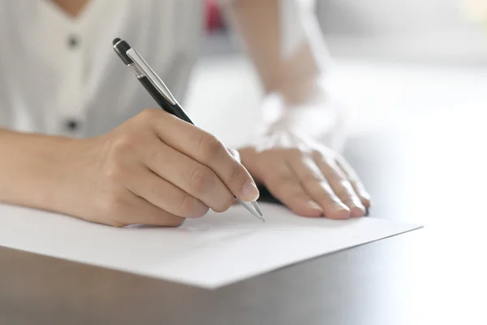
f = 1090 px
what is distance between the pen clip at pixel x=149, y=75 and the black pen at pixel x=164, y=97 Answer: 1.6 centimetres
What distance separates the pen clip from the camera? Answer: 62.0 centimetres
What distance separates the spot at x=228, y=196 from the spot at x=118, y=183? Answer: 6.3 centimetres
how far is it the spot at x=122, y=224 to the spot at x=45, y=273 Answer: 9.3 centimetres
Judge whether the spot at x=122, y=224 lies more than 100 centimetres away from the camera. Answer: no
